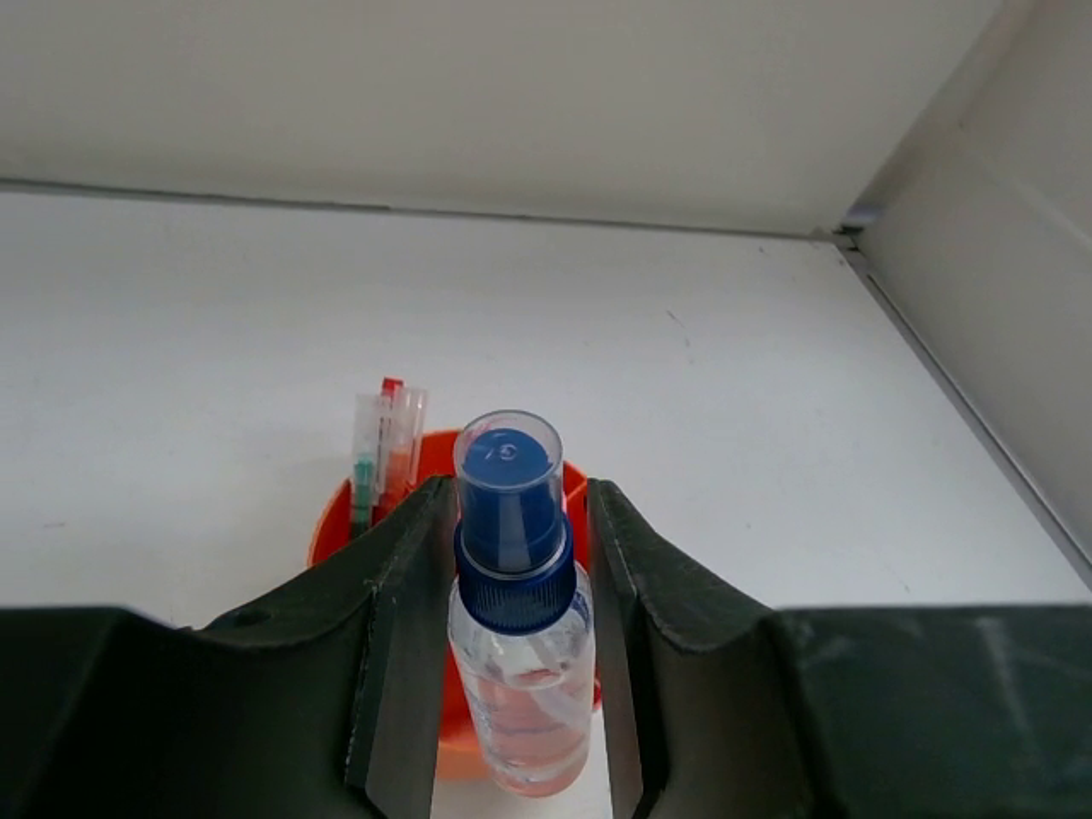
> What width must the gripper clear to close on the blue cap near (514, 536)?
1.7 centimetres.
